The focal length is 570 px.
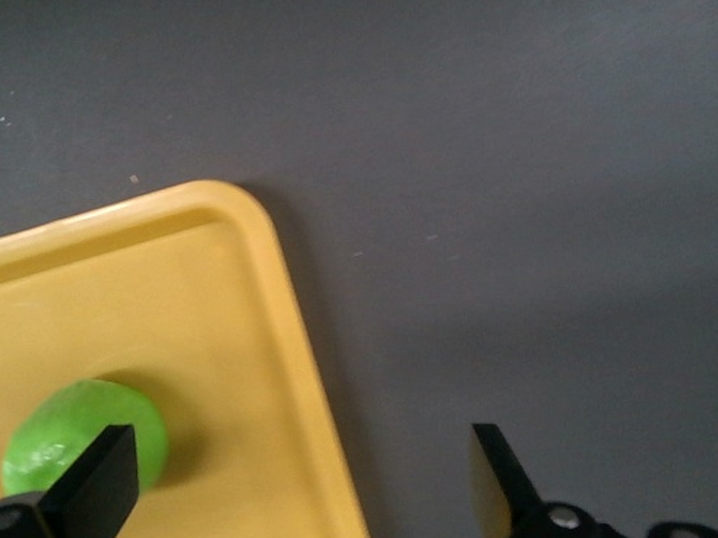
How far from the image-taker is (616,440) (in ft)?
1.137

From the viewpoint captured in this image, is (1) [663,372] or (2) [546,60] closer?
(2) [546,60]

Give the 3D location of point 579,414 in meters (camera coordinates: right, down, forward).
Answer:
(0.130, 0.085, 0.343)

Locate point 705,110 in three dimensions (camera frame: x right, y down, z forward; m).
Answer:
(0.192, -0.088, 0.318)

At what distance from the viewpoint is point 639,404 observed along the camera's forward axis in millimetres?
343

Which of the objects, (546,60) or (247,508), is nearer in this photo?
(546,60)

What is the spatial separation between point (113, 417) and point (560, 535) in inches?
9.69

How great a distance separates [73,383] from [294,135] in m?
0.185

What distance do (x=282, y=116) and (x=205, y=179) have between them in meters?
0.056

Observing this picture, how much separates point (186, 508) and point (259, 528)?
46 mm

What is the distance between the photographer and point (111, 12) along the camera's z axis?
0.979ft

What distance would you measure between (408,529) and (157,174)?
0.850ft

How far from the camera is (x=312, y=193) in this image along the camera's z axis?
0.318m

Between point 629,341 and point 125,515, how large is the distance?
0.953 feet

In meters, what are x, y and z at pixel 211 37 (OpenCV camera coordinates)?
(-0.082, -0.128, 0.303)

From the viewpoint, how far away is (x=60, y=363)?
326mm

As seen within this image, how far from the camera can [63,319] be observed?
322mm

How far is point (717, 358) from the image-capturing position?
0.341m

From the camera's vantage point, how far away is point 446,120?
0.314 metres

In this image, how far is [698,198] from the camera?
12.82 inches

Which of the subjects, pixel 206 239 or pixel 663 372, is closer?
pixel 206 239
